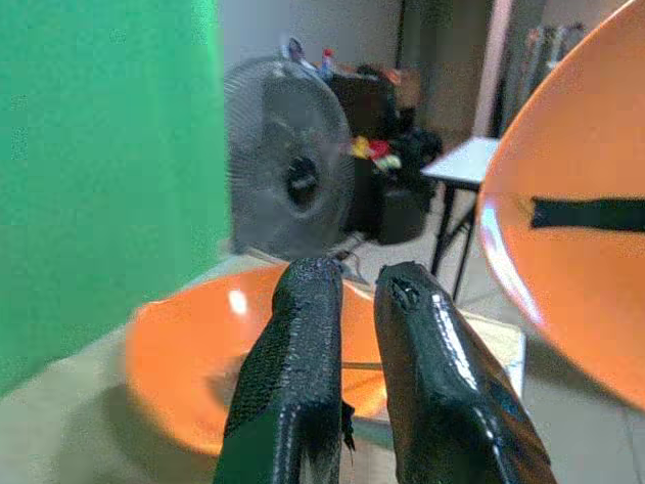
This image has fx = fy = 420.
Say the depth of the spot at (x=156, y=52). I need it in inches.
14.9 in.
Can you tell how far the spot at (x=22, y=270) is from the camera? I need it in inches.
12.0 in.
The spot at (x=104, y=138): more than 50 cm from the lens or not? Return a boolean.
False
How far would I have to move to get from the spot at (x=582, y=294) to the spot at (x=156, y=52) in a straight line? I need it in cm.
38.2 cm.
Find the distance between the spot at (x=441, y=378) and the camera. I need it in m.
0.061 m.
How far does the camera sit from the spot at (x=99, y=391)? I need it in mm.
333 mm.
